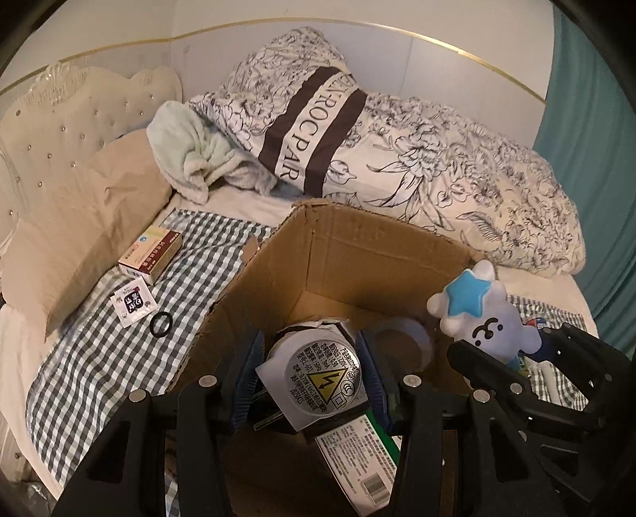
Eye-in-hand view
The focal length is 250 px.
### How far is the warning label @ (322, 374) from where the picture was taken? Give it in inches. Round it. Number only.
4

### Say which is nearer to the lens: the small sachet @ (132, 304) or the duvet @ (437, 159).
small sachet

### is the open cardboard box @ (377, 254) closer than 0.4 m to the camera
Yes.

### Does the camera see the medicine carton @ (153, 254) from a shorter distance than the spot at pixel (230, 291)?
No.

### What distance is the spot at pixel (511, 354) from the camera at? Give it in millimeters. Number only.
91

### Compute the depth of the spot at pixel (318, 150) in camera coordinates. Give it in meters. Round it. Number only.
0.39

